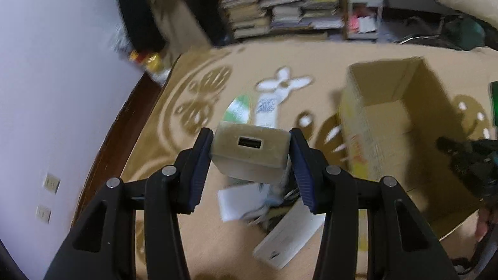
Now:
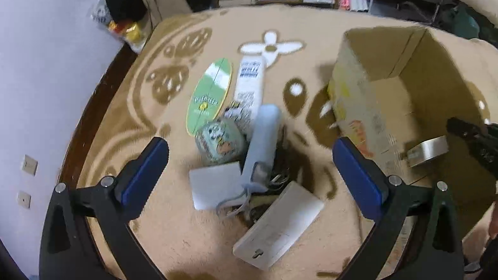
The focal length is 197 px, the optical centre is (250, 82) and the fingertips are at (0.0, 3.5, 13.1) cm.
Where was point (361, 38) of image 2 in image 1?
[364, 71]
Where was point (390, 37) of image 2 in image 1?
[389, 68]
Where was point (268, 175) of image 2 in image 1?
[283, 191]
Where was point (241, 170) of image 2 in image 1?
[260, 189]
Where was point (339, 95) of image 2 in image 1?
[345, 122]
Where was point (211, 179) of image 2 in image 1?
[235, 197]
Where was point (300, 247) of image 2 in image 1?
[309, 249]
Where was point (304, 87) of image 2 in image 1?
[312, 118]
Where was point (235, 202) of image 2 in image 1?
[256, 213]
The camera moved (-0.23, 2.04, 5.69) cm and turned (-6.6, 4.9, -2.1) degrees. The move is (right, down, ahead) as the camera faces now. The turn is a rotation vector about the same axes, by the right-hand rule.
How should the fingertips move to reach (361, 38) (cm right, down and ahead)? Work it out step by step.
Same point in image 1: (364, 71)
Lens distortion: too large to triangulate
Depth ≈ 19.3 cm
Right of the camera ≈ 12.5 cm
Down from the camera ≈ -4.9 cm
Offset = (right, down, depth) - fingertips = (12.5, -4.9, 19.3) - (0.0, 3.5, 13.1) = (12.5, -8.4, 6.2) cm
Would closing now pinch that exact spot? no
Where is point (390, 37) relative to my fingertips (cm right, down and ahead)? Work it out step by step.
Same point in image 1: (389, 68)
Lens distortion: too large to triangulate
Depth ≈ 19.5 cm
Right of the camera ≈ 17.3 cm
Down from the camera ≈ -5.5 cm
Offset = (right, down, depth) - fingertips = (17.3, -5.5, 19.5) - (0.0, 3.5, 13.1) = (17.3, -9.0, 6.4) cm
Would closing now pinch that exact spot? no
